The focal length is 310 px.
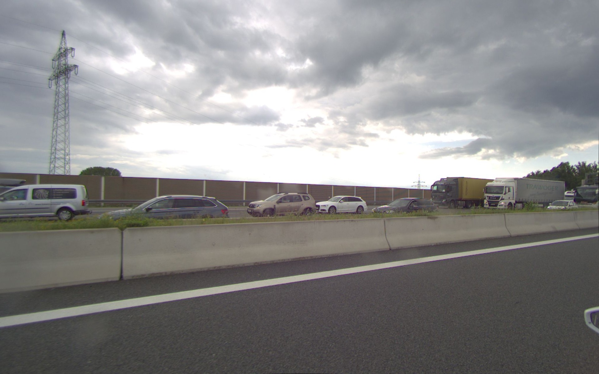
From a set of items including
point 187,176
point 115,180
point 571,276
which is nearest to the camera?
point 571,276

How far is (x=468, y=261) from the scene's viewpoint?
657cm

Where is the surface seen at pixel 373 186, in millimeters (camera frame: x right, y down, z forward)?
(12487, -447, 53752)

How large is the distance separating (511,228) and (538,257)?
474 centimetres

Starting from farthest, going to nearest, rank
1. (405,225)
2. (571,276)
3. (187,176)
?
(187,176), (405,225), (571,276)

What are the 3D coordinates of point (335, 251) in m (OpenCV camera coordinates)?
(0.77, 1.36, 7.00)

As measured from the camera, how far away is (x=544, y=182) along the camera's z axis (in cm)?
4284

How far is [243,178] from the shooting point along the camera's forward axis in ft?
127

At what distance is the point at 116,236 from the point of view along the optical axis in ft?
16.5

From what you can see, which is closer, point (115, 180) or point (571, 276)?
point (571, 276)

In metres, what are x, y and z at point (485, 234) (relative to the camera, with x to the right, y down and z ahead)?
(6.19, 1.45, 10.33)

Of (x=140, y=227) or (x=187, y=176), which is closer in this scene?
(x=140, y=227)

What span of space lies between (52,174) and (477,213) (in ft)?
114

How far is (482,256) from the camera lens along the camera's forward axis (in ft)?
23.8

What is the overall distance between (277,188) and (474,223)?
32.7m

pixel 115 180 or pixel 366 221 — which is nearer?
pixel 366 221

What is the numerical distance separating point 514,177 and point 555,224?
3053cm

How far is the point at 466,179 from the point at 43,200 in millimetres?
43773

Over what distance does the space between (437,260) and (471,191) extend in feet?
133

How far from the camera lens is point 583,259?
7.07 metres

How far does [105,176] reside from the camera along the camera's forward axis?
3094 cm

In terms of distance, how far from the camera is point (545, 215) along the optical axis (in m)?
13.0

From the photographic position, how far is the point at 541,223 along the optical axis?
12.6 meters
